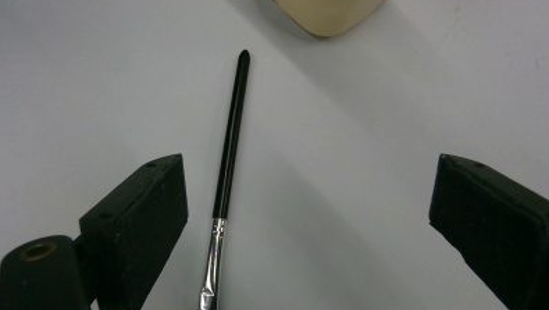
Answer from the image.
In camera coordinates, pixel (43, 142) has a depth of 157 mm.
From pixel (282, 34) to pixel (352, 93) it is 60 mm.
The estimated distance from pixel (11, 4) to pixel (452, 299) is 299 mm.
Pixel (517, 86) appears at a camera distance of 199 mm.
